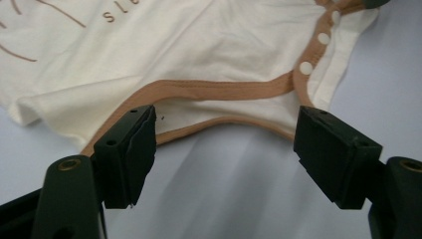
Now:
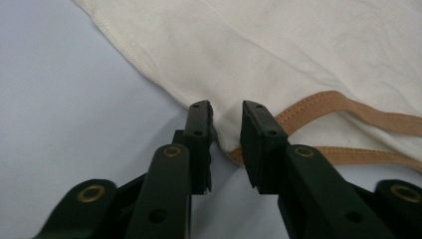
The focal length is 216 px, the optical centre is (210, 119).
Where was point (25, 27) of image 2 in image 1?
out of view
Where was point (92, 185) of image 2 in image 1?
on the gripper
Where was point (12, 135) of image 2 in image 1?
out of view
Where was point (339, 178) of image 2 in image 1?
on the gripper
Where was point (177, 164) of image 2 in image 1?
on the gripper
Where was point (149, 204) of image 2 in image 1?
on the gripper
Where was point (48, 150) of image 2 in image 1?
out of view
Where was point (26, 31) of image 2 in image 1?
out of view
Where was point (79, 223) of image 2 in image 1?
on the gripper
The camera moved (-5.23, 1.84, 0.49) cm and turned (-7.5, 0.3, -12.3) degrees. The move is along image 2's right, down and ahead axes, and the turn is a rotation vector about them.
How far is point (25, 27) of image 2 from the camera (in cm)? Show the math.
In image 1: out of view, so can't triangulate
Depth: about 12.0 cm
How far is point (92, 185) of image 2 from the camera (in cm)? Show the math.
In image 1: it moves with the camera, so can't triangulate
Depth: about 6.1 cm
